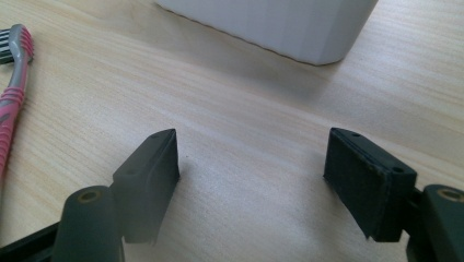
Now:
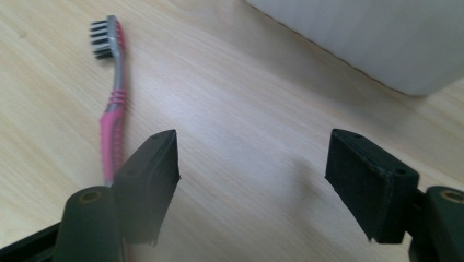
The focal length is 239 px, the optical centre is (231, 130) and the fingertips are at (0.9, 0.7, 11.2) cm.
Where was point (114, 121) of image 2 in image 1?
[2, 117]
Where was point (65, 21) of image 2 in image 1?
out of view
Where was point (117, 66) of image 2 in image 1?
[16, 66]
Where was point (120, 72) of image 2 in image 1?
[19, 72]
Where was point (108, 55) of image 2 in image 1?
[11, 60]
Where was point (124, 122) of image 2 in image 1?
[17, 121]
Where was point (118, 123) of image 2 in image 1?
[8, 120]
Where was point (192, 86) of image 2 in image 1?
[101, 82]
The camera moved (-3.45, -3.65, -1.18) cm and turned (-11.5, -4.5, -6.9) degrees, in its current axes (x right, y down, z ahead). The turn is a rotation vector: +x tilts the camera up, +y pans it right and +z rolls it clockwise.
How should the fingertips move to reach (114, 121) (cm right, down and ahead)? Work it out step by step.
In image 1: (2, 117)
Lens distortion: small
Corrected for the turn = (2, 117) rotated by (11.5, 4.5, 6.9) degrees = (33, 44)
Parallax in x = 33 − 114 = -81 px
Pixels from centre = 33 − 231 = -198 px
Depth = (focal length × move right − pixels from centre × move ahead) ÷ parallax = (239 × (-3.45) − (-198) × (-1.18)) ÷ (-81) = (-824.55 − 233.64) ÷ (-81) = -1058.19 ÷ (-81) = 13.1 cm
Right of the camera = (x − centre x) × depth ÷ focal length = (114 − 231) × 13.1 ÷ 239 = -6.4 cm
Down from the camera = (y − centre y) × depth ÷ focal length = (121 − 130) × 13.1 ÷ 239 = -0.5 cm
Offset = (right, down, depth) − fingertips = (-6.4, -0.5, 13.1) − (0.9, 0.7, 11.2) = (-7.3, -1.2, 1.9) cm
If I closed now, would that point be between the fingertips? no
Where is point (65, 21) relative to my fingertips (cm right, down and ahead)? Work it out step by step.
In image 1: out of view, so can't triangulate
Depth ≈ 16.3 cm
Right of the camera ≈ -11.5 cm
Down from the camera ≈ -7.6 cm
Offset = (right, down, depth) − fingertips = (-11.5, -7.6, 16.3) − (0.9, 0.7, 11.2) = (-12.4, -8.3, 5.1) cm
If I closed now, would that point be between the fingertips? no
